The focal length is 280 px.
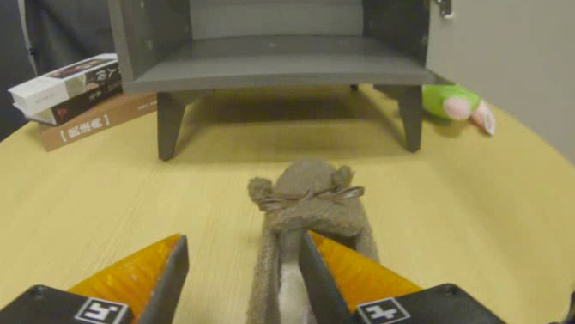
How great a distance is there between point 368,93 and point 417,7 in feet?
0.88

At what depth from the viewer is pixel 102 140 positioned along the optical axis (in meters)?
0.38

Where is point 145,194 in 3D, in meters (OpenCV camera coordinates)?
(-0.157, 0.046, 0.282)

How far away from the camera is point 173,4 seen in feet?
1.07

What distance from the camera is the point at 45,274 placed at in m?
0.16

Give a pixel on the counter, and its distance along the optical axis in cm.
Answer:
(45, 221), 22.0 cm

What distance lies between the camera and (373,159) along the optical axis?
0.34 metres

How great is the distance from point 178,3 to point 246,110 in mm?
240

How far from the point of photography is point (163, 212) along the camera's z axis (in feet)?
0.86

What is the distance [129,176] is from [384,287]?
1.041 feet

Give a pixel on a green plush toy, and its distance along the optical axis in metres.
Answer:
[456,105], 0.331 metres

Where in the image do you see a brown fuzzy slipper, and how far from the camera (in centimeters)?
[285, 221], 17.1 centimeters

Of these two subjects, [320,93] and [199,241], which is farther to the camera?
[320,93]

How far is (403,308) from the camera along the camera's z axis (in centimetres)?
7.5

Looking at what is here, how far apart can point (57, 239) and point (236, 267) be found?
196 mm

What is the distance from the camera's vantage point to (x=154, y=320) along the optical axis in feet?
0.25

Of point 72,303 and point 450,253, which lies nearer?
point 72,303

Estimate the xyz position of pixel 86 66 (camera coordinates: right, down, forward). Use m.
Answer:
(-0.378, -0.200, 0.391)

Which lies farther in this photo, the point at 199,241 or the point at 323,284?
the point at 199,241

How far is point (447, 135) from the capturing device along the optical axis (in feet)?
1.26
